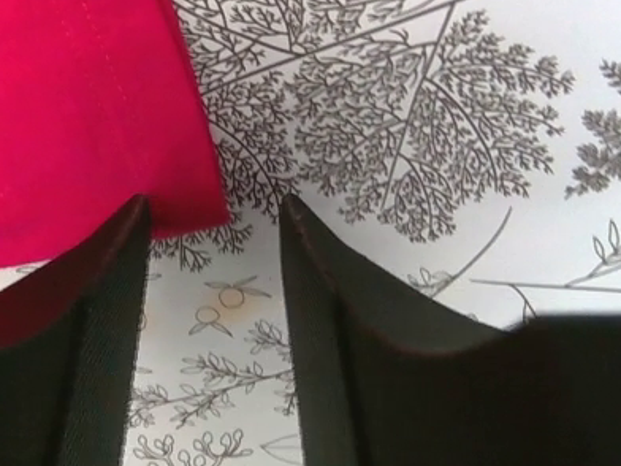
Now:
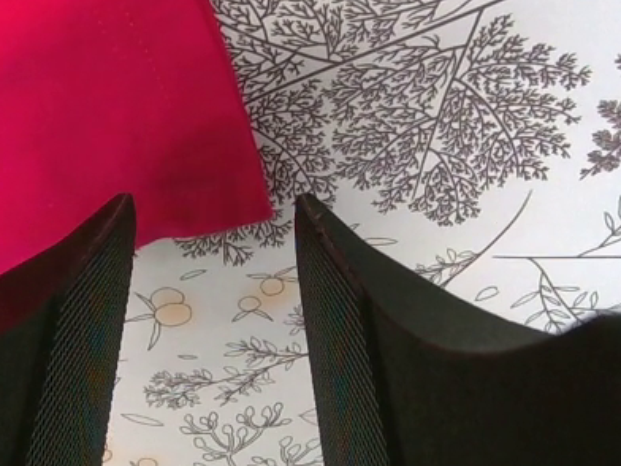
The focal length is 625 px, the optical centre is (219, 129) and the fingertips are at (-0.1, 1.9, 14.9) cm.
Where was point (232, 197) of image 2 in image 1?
[190, 196]
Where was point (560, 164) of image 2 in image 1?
[542, 179]
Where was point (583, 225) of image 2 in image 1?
[570, 251]
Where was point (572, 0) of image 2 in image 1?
out of view
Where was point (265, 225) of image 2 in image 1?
[224, 229]
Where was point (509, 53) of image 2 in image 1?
[483, 53]
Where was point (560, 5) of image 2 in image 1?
[537, 3]
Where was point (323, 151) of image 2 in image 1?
[286, 150]
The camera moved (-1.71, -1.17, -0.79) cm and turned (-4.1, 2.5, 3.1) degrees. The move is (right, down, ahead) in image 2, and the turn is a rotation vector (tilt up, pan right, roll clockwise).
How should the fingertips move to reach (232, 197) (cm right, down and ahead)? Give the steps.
Match in image 1: (190, 196)
Lens distortion: small
With the camera's turn undone = (190, 196) rotated by (4.1, -2.5, -3.1) degrees = (165, 153)
Shift in x = 165 − 232 = -67 px
Pixels from centre = 165 − 219 = -54 px
Depth = (focal length × move right − pixels from centre × move ahead) ÷ shift = (625 × (-1.71) − (-54) × (-0.79)) ÷ (-67) = (-1068.75 − 42.66) ÷ (-67) = -1111.41 ÷ (-67) = 16.6 cm
Right of the camera = (x − centre x) × depth ÷ focal length = (232 − 219) × 16.6 ÷ 625 = 0.3 cm
Down from the camera = (y − centre y) × depth ÷ focal length = (197 − 129) × 16.6 ÷ 625 = 1.8 cm
Offset = (right, down, depth) − fingertips = (0.3, 1.8, 16.6) − (-0.1, 1.9, 14.9) = (0.4, -0.1, 1.7) cm
Between the fingers? maybe
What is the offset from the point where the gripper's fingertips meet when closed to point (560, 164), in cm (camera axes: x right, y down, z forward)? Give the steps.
Match in image 1: (542, 179)
Lens distortion: small
With the camera's turn undone = (542, 179) rotated by (4.1, -2.5, -3.1) degrees = (509, 117)
Shift in x = 509 − 560 = -51 px
Pixels from centre = 509 − 219 = 290 px
Depth = (focal length × move right − pixels from centre × move ahead) ÷ shift = (625 × (-1.71) − 290 × (-0.79)) ÷ (-51) = (-1068.75 − (-229.1)) ÷ (-51) = -839.65 ÷ (-51) = 16.5 cm
Right of the camera = (x − centre x) × depth ÷ focal length = (560 − 219) × 16.5 ÷ 625 = 9.0 cm
Down from the camera = (y − centre y) × depth ÷ focal length = (164 − 129) × 16.5 ÷ 625 = 0.9 cm
Offset = (right, down, depth) − fingertips = (9.0, 0.9, 16.5) − (-0.1, 1.9, 14.9) = (9.1, -1.0, 1.6) cm
Between the fingers? no
